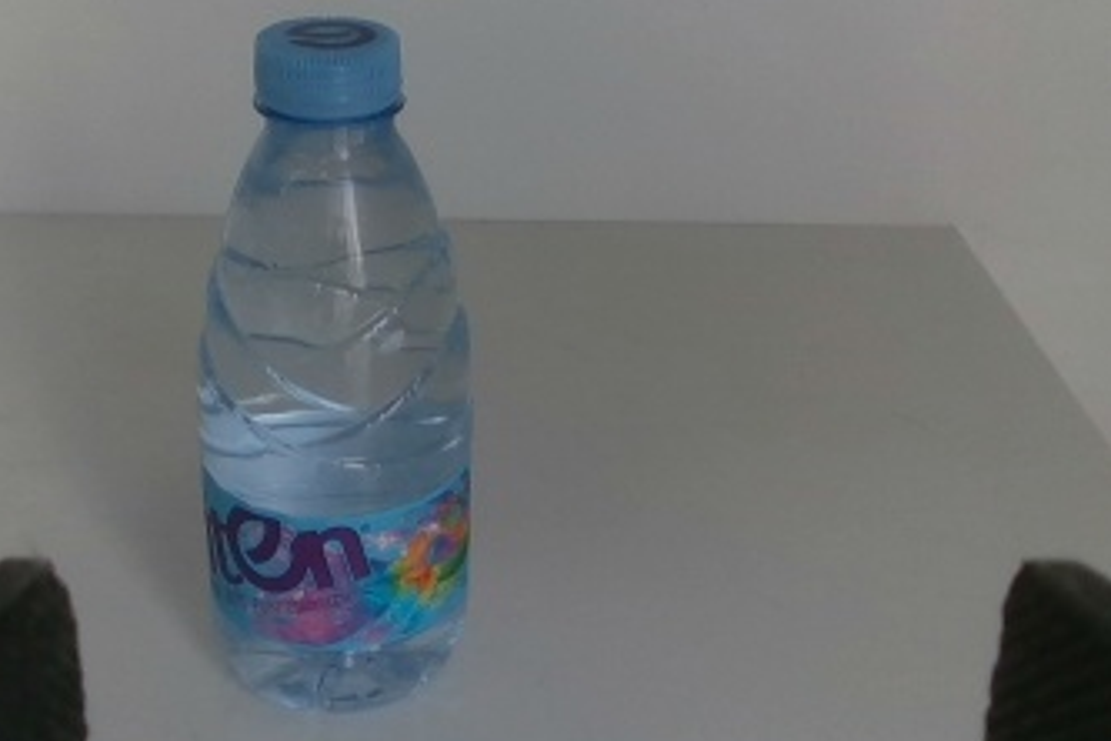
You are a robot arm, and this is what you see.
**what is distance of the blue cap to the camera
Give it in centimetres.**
31.9

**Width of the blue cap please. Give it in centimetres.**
3.1

